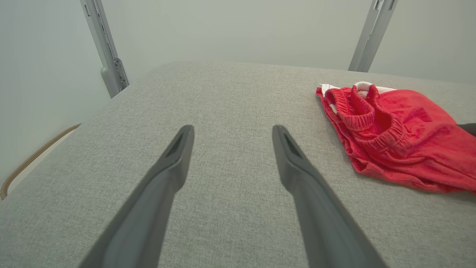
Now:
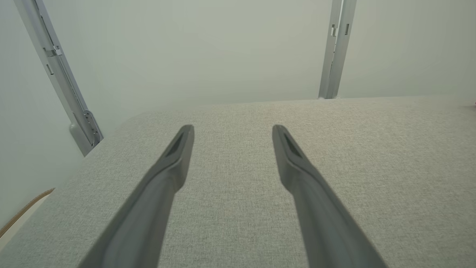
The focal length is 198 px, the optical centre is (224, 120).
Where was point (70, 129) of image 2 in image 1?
[102, 72]
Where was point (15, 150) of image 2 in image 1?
[54, 82]
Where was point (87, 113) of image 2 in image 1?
[116, 61]
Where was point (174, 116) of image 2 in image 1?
[203, 66]
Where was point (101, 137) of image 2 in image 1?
[127, 84]
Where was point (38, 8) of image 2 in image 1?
out of view
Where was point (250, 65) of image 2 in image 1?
[282, 30]
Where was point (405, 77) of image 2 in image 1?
[442, 65]
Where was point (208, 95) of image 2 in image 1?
[234, 56]
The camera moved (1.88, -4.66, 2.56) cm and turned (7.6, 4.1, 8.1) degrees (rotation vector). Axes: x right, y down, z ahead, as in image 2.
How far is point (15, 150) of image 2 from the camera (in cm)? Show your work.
Match in image 1: (54, 82)
Lens distortion: too large to triangulate
Estimated depth: about 51.5 cm
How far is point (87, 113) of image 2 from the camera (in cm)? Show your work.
Match in image 1: (116, 61)
Lens distortion: small
With the camera's turn undone = (116, 61) rotated by (-7.6, -4.1, -8.1) degrees = (94, 104)
Shift in y = 104 - 113 = -9 px, too small to triangulate
Estimated depth: about 84.3 cm
